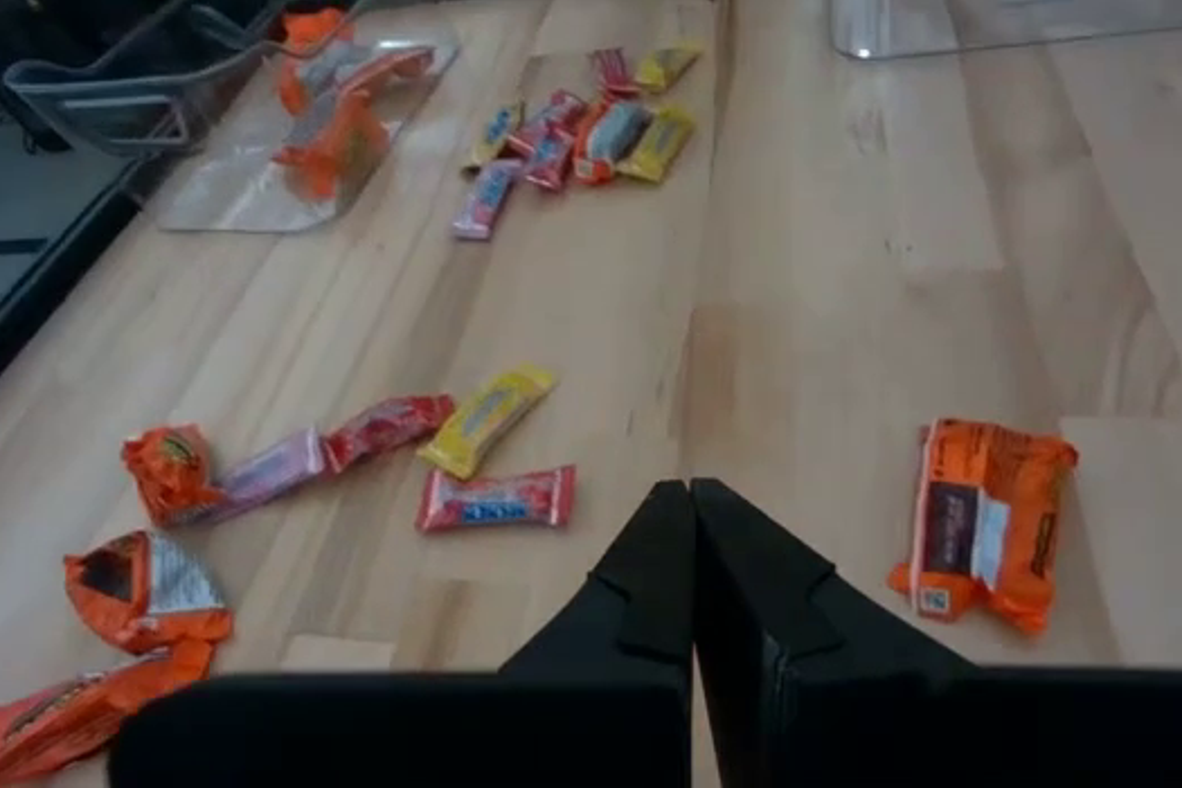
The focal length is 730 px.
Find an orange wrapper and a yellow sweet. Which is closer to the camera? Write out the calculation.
Orange wrapper: at (994, 469), depth: about 23.6 cm
Yellow sweet: at (503, 401), depth: about 31.0 cm
Depths: 23.6 < 31.0
Closer to the camera: orange wrapper
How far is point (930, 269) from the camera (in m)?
0.321
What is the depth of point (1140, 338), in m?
0.279
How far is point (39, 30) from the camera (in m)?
2.236
